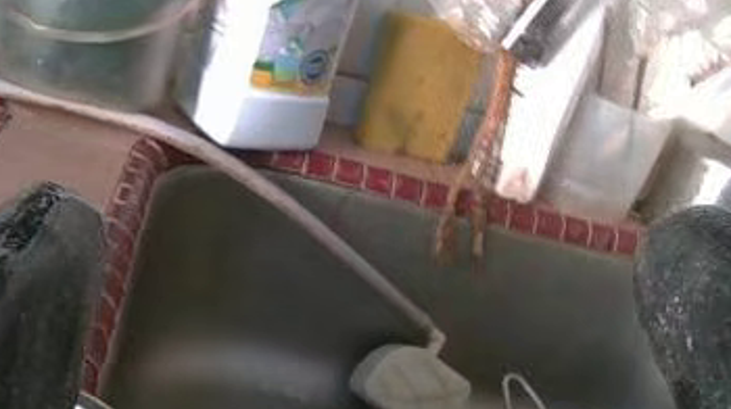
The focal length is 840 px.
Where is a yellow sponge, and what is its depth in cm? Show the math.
Location: (427, 71)
Endpoints: (403, 153), (438, 20)
Size in pixels = sqrt((438 - 403)^2 + (153 - 20)^2) = 138 px
Actual size: about 9.0 cm
Depth = focal length * actual size / size in pixels = 840 * 9.0 / 138 = 54.8 cm
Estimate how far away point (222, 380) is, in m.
0.54
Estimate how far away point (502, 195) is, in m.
0.55
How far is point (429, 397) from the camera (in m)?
0.54
